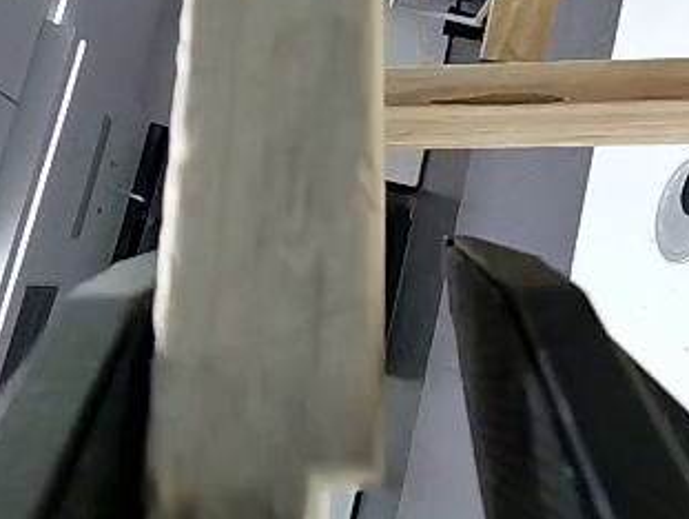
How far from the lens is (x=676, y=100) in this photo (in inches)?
8.98

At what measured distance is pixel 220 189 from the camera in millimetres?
69

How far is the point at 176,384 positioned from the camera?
65 mm

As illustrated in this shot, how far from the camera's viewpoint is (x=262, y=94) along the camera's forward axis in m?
0.071

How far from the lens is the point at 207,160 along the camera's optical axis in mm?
70

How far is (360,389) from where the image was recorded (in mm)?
65

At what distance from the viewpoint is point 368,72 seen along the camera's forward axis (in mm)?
73

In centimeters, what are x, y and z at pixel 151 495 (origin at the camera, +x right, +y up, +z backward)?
(-1.8, -2.2, -6.4)

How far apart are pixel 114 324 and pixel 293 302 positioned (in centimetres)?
1.7

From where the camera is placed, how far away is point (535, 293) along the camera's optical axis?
7.1 centimetres

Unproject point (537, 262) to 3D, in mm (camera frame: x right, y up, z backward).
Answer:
(23, 0, -79)

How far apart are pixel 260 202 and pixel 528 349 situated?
30mm

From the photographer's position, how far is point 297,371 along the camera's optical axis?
0.065 meters

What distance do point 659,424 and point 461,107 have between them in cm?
16.6

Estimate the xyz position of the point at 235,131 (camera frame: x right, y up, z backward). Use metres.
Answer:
(-0.011, 0.013, -0.070)
